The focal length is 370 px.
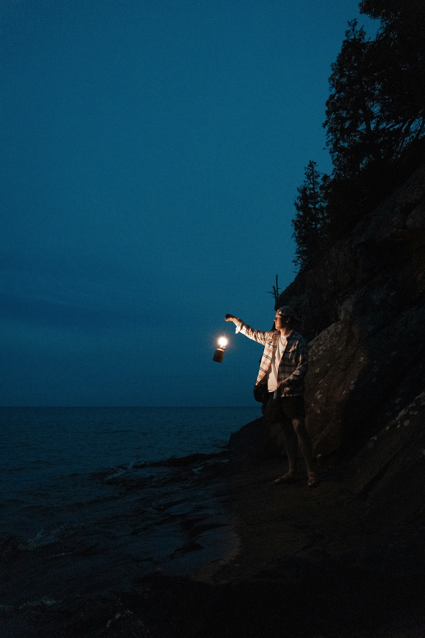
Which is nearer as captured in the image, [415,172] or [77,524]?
[77,524]

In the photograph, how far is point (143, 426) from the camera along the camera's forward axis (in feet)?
145

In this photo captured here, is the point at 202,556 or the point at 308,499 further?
the point at 308,499

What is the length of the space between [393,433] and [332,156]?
52.4 feet

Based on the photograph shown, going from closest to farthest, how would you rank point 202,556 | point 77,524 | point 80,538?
point 202,556 → point 80,538 → point 77,524

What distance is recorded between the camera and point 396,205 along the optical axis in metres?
9.48

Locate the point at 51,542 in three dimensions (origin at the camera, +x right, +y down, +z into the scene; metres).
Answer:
(-2.71, 3.74, 6.27)

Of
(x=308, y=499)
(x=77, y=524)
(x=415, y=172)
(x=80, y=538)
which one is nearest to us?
(x=308, y=499)

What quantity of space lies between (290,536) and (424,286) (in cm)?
602

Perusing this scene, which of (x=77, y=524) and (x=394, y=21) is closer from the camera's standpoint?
(x=77, y=524)

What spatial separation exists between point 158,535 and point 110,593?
189 cm

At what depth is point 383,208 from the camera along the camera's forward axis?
1052 cm

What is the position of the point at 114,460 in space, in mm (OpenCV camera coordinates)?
(-4456, 6390, 16922)

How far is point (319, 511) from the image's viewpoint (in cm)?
438

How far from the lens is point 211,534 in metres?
4.46

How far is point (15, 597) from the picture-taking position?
3990 millimetres

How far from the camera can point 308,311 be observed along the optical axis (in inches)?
570

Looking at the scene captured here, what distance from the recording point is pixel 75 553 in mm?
5250

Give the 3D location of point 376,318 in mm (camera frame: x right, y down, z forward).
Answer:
(3387, -8, 7699)

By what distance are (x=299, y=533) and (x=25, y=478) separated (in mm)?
11949

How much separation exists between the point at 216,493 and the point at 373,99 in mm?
16420

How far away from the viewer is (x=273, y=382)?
5.96m

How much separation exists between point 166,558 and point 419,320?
19.2ft
